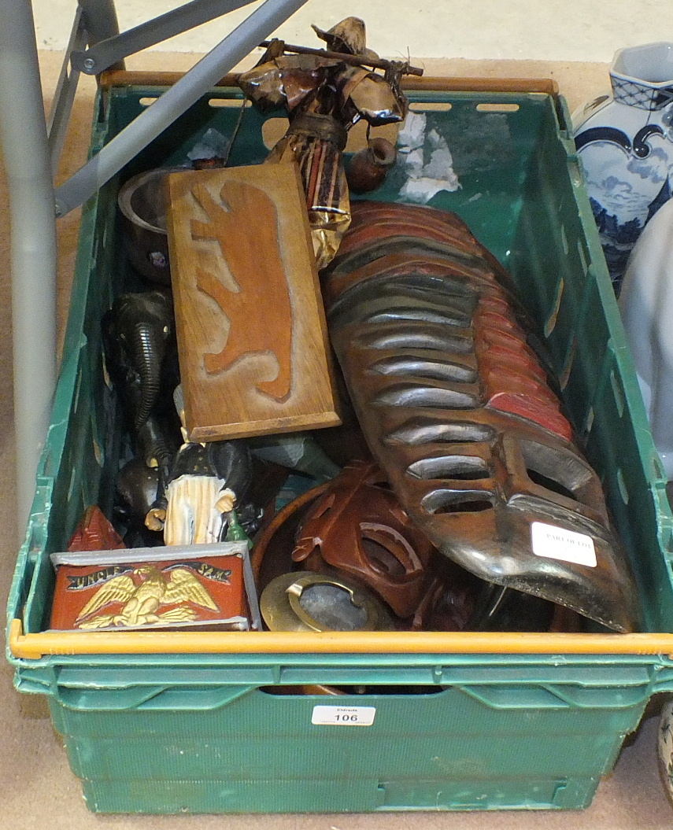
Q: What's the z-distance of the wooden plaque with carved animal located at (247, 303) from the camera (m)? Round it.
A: 1.3
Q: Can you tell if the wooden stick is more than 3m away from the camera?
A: No
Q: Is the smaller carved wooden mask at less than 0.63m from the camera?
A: No
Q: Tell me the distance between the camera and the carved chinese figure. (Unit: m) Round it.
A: 1.4
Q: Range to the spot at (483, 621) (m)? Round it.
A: 1.3
